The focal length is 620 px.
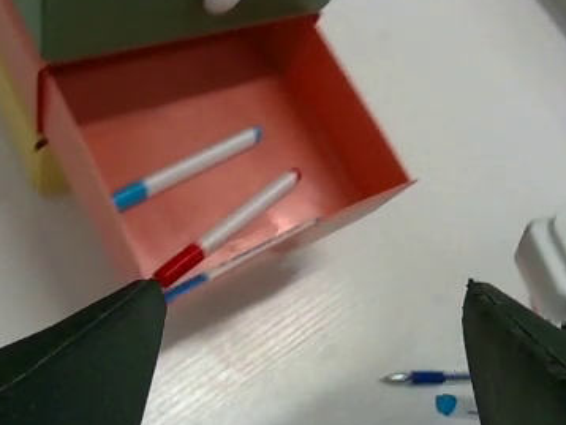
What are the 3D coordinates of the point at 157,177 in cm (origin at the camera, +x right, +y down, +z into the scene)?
(-7.7, -2.1, 39.1)

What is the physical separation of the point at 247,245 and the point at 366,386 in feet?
0.501

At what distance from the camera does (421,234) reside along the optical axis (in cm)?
54.8

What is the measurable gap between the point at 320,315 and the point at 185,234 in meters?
0.141

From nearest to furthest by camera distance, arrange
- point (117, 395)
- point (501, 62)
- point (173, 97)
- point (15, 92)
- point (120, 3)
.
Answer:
point (117, 395) → point (120, 3) → point (15, 92) → point (173, 97) → point (501, 62)

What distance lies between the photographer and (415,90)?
62.7 cm

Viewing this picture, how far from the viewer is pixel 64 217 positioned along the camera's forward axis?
44.7cm

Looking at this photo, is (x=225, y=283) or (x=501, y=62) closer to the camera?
(x=225, y=283)

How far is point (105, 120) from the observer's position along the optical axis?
0.401 metres

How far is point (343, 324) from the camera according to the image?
0.482 metres

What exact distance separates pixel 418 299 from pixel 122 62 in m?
0.296

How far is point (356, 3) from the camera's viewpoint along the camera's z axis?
65.4 centimetres

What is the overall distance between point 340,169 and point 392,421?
19.3 cm

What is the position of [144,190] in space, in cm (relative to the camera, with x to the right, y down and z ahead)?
(-8.4, -1.3, 38.6)

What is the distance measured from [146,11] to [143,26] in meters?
0.011

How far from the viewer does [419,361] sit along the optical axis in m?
0.491

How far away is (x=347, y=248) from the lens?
514 millimetres

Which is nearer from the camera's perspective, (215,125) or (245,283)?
(215,125)

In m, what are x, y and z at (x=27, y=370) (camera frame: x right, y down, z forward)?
(-0.037, 0.023, 0.093)

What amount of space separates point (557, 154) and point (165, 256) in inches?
18.72

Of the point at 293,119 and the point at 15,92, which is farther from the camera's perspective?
the point at 293,119

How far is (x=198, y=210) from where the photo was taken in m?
0.402

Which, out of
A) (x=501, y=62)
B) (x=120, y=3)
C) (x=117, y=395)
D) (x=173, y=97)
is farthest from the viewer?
(x=501, y=62)
